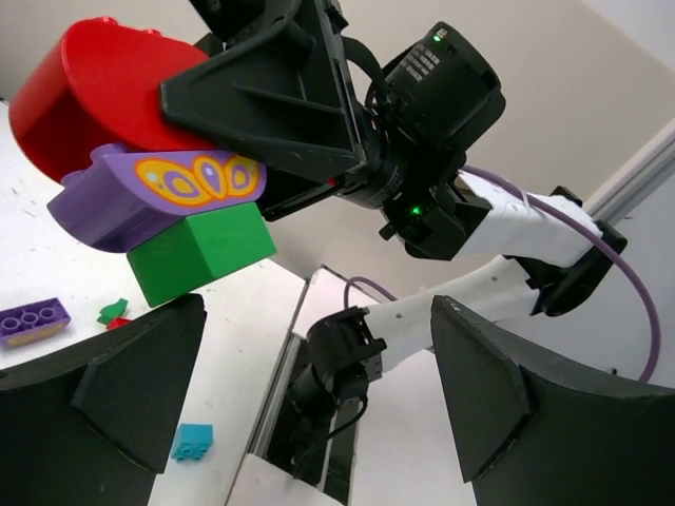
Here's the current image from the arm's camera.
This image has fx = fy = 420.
Does a tool sliding straight from the green brick seen at column 209, row 245 to the small purple studded plastic brick seen at column 26, row 324 move toward the image's right edge?
no

To avoid crossing, the arm entering from the image's left edge should take which object, the green brick seen at column 209, row 245 or the small purple studded plastic brick seen at column 26, row 324?
the small purple studded plastic brick

If the gripper ignored the item closer to the image's top edge, which of the green brick seen at column 209, row 245 or the small purple studded plastic brick seen at column 26, row 324 would it pick?
the small purple studded plastic brick

A graduated filter darkens the photo progressively toward its top edge. Which of the small purple studded plastic brick seen at column 26, row 324 or the green brick seen at column 209, row 245 gets darkened more?
the green brick

